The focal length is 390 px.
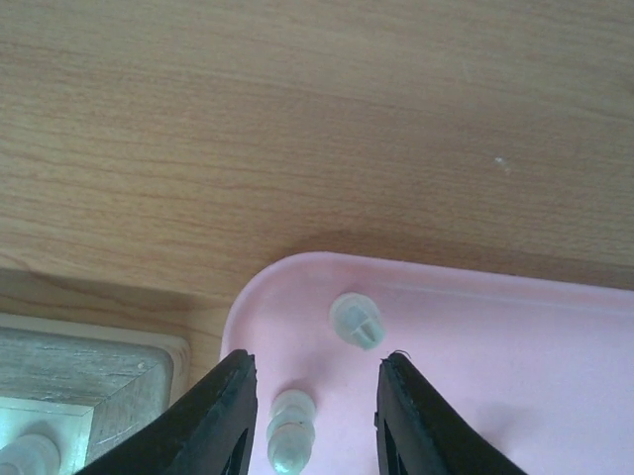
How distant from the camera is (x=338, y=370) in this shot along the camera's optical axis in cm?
14.8

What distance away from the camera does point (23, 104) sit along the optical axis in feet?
0.511

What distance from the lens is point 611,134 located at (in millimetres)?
163

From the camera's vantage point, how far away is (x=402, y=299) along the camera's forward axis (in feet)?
0.495

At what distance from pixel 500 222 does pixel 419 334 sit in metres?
0.057

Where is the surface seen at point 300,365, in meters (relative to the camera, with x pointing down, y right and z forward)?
(0.049, -0.006, 0.148)

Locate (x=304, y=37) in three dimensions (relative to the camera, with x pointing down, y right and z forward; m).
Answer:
(-0.084, -0.005, 0.162)

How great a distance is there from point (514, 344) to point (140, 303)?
5.81 inches

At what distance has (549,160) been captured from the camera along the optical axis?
0.529 feet

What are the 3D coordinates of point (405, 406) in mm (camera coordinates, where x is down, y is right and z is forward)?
(30, 16, 69)

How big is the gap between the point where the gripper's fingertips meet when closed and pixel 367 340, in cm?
2.3

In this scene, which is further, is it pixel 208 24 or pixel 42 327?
pixel 208 24

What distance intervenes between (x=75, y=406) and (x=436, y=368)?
0.415 ft

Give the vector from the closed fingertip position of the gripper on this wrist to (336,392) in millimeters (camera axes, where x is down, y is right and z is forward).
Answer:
(26, 6, 52)

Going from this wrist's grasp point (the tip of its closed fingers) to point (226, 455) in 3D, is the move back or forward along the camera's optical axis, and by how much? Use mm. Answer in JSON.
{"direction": "back", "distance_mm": 20}

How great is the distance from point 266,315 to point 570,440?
0.127 m

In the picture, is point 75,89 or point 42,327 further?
point 75,89

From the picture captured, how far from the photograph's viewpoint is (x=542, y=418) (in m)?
0.149

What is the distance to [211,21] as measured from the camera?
0.530 ft

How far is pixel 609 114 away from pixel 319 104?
0.407 ft

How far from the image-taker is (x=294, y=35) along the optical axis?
0.162 meters

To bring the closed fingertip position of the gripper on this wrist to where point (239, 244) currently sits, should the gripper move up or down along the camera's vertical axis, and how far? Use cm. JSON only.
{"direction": "up", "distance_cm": 3.1}

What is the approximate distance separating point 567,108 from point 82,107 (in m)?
0.202

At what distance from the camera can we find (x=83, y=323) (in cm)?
14.9
